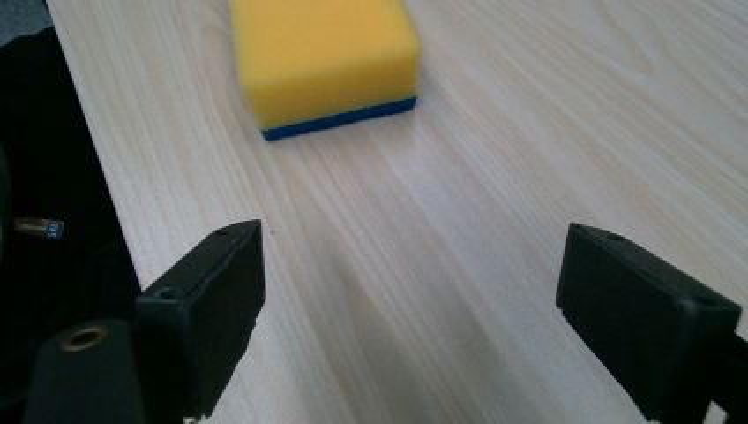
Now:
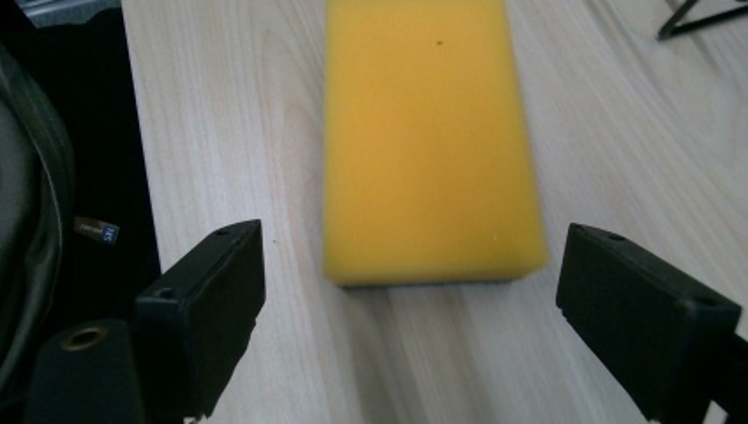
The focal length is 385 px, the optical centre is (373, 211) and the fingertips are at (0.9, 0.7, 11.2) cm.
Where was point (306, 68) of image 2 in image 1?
[213, 1]
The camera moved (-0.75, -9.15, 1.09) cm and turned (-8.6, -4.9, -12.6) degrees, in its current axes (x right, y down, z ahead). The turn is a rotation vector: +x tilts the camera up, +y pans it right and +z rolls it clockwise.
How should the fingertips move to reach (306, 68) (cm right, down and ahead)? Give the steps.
Match in image 1: (213, 1)
Lens distortion: small
Corrected for the turn = (213, 1) rotated by (8.6, 4.9, 12.6) degrees = (295, -104)
Parallax in y = -104 - 68 = -172 px
Pixels from centre = -104 - 211 = -315 px
Depth = (focal length * move down - pixels from centre * move ahead) / parallax = (385 * (-9.15) - (-315) * 1.09) / (-172) = (-3522.75 - (-343.35)) / (-172) = -3179.4 / (-172) = 18.5 cm
Right of the camera = (x - centre x) * depth / focal length = (306 - 373) * 18.5 / 385 = -3.2 cm
Down from the camera = (y - centre y) * depth / focal length = (68 - 211) * 18.5 / 385 = -6.9 cm
Offset = (right, down, depth) - fingertips = (-3.2, -6.9, 18.5) - (0.9, 0.7, 11.2) = (-4.1, -7.6, 7.3) cm
Between the fingers? no
